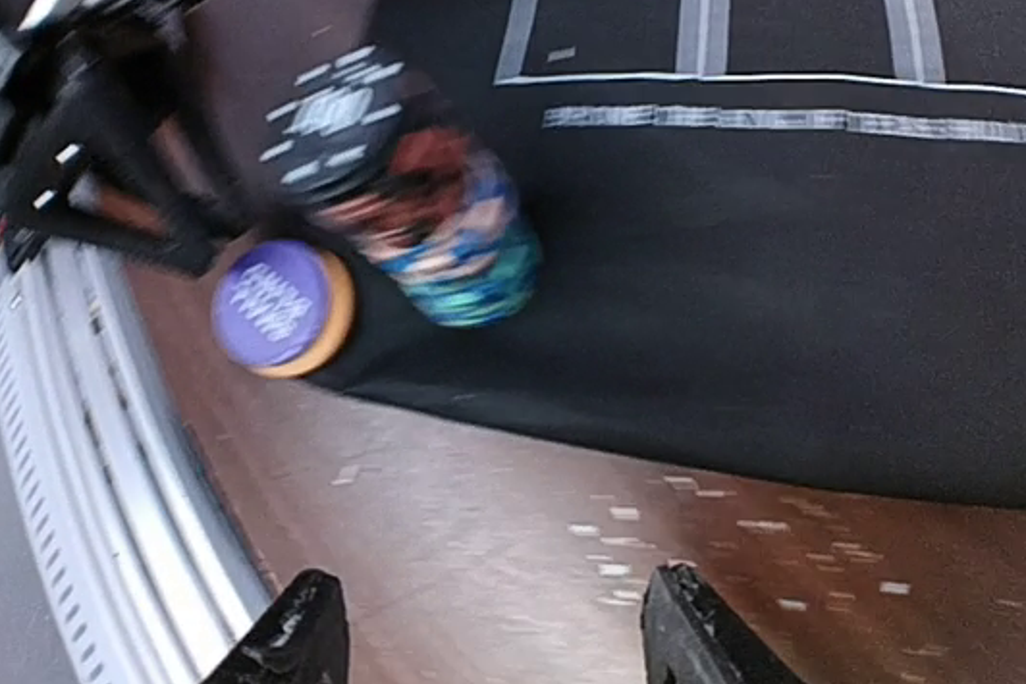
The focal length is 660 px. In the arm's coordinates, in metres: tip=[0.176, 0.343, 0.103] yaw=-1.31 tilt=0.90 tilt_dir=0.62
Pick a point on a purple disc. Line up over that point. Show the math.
Purple disc: at (270, 303)
Going straight down, the gripper lands at: (625, 561)
Gap right in the image ≈ -0.116 m
Gap up in the image ≈ 0.088 m
Image right, in the arm's axes = (cos(yaw), sin(yaw)) = (cos(-1.31), sin(-1.31)) = (0.258, -0.966)
Image up, in the arm's axes = (-sin(yaw), cos(yaw)) = (0.966, 0.258)
Move = gap right * image right + gap up * image up = -0.116 * (0.258, -0.966) + 0.088 * (0.966, 0.258) = (0.055, 0.135) m
Goal = tip + move = (0.176, 0.343) + (0.055, 0.135) = (0.231, 0.478) m
Length of the move = sqrt(0.055^2 + 0.135^2) = 0.146 m
Lined up before the move (within 0.02 m)? 0.146 >= 0.02, so no
